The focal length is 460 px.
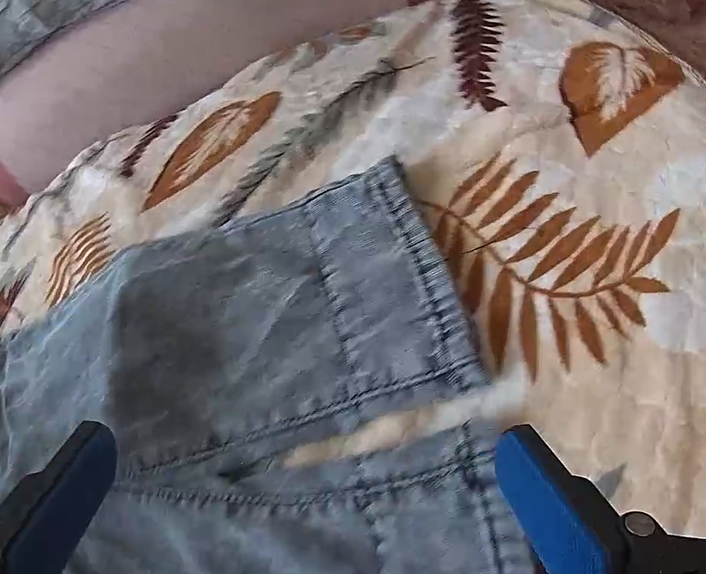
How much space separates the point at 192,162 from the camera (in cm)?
33.9

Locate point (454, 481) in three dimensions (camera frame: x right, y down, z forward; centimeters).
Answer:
(4.2, 7.7, 16.8)

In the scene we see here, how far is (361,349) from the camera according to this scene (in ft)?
0.708

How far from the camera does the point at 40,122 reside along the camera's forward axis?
0.476 meters

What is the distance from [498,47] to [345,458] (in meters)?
0.303

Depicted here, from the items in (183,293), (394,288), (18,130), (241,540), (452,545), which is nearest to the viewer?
(452,545)

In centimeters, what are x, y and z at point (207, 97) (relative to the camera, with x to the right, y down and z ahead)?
(-13.5, -18.3, 39.4)

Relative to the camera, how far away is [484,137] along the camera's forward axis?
0.266 metres

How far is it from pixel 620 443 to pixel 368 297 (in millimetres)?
140

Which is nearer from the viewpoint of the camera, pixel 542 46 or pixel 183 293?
pixel 183 293

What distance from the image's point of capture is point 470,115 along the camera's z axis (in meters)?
0.278

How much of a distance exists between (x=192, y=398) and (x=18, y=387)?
0.166 meters

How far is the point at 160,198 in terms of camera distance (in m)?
0.328

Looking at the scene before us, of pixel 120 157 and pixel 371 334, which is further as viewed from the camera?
pixel 120 157

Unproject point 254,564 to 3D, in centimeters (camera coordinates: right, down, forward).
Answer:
(-4.2, 12.7, 17.7)

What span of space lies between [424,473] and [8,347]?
328 millimetres

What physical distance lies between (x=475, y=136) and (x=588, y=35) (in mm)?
152

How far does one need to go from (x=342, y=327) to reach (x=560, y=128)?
0.184 metres

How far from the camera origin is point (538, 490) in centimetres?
8.5

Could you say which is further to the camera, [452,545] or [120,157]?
[120,157]

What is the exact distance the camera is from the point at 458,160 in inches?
10.40

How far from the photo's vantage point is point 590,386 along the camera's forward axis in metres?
0.183

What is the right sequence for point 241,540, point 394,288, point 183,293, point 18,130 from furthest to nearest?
point 18,130, point 183,293, point 394,288, point 241,540
